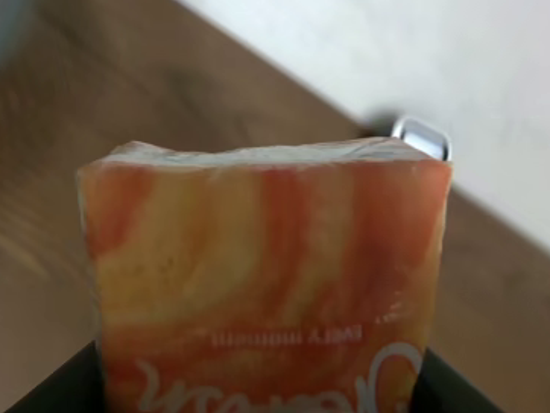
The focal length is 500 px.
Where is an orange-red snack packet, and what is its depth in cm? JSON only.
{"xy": [266, 246], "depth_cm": 6.5}
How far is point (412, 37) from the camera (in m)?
0.520
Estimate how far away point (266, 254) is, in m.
0.065
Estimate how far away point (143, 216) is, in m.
0.065
